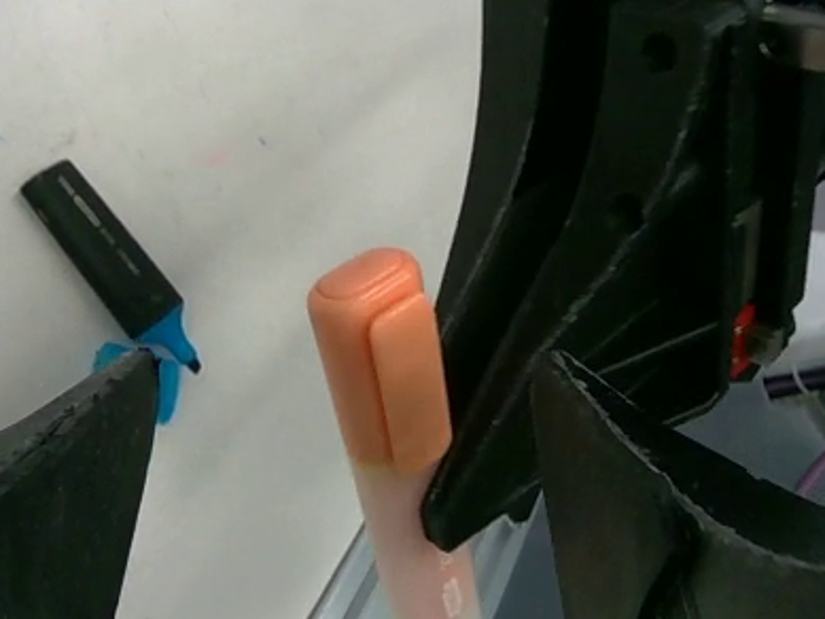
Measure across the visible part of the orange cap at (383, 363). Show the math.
True size: about 2.2 cm
Edge pixels: (327, 379), (439, 348)
Size in pixels = sqrt((439 - 327)^2 + (379 - 348)^2) = 116 px
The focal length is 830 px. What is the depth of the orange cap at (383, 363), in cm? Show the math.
Depth = focal length * true size / size in pixels = 830 * 2.2 / 116 = 15.7 cm
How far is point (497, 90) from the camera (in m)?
0.187
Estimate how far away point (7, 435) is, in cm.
9.9
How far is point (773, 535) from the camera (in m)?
0.070
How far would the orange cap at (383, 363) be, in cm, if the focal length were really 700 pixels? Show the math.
Depth = focal length * true size / size in pixels = 700 * 2.2 / 116 = 13.3 cm
